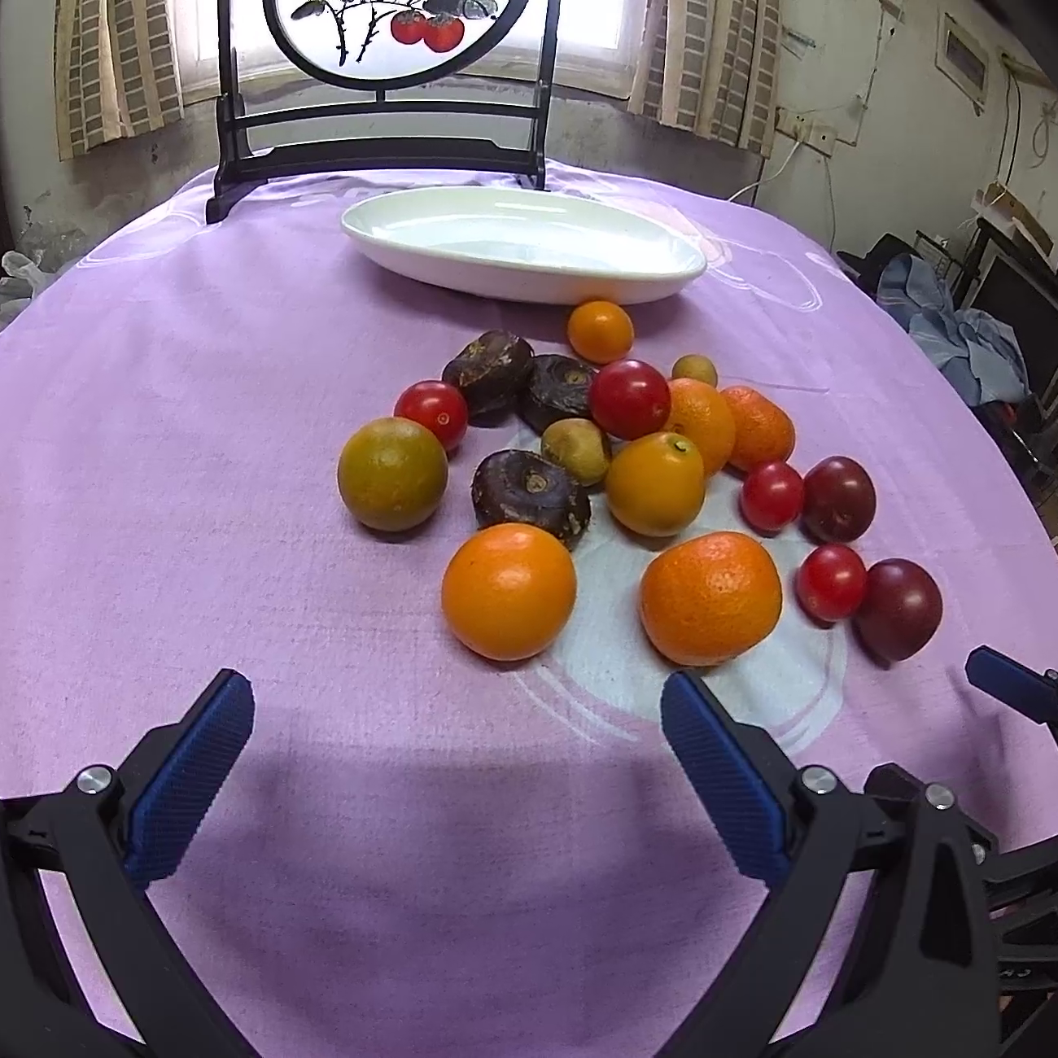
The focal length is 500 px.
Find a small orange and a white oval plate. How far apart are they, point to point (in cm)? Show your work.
Small orange: at (510, 582), depth ≈ 12.8 cm
White oval plate: at (510, 244), depth ≈ 33.8 cm
Gap across the image ≈ 23.8 cm
Depth gap = 33.8 − 12.8 = 21.0 cm
Total distance = √(gap across the image² + depth gap²) = √(23.8² + 21.0²) = 31.7 cm
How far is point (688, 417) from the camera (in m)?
0.177
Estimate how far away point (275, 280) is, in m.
0.293
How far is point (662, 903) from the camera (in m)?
0.102
